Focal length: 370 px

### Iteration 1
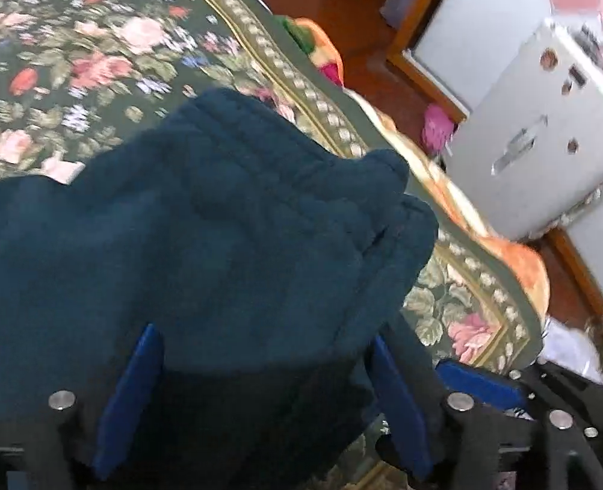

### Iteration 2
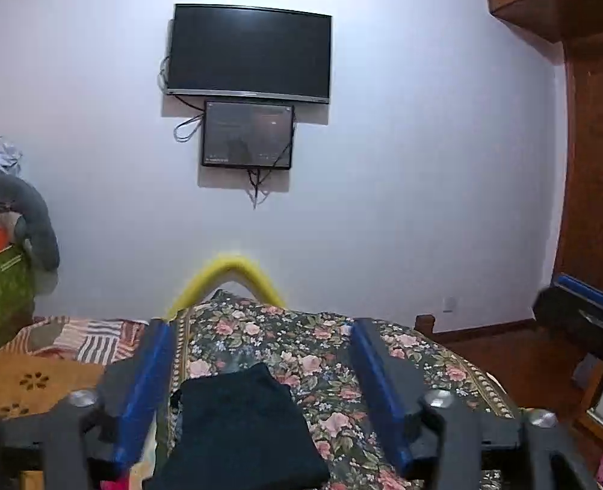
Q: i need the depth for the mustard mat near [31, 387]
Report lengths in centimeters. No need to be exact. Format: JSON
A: {"estimate_cm": 63}
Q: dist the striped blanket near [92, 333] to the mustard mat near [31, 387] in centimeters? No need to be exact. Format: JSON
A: {"estimate_cm": 36}
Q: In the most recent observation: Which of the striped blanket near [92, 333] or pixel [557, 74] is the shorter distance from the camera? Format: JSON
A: {"estimate": "striped blanket near [92, 333]"}
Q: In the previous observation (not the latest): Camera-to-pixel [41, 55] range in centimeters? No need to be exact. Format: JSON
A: {"estimate_cm": 25}
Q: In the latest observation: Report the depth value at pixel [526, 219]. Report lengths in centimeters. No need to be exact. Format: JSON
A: {"estimate_cm": 210}
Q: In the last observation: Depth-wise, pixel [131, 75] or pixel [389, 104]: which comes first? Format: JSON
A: {"estimate": "pixel [131, 75]"}
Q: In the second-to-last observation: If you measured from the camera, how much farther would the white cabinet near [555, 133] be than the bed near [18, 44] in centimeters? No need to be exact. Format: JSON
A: {"estimate_cm": 45}
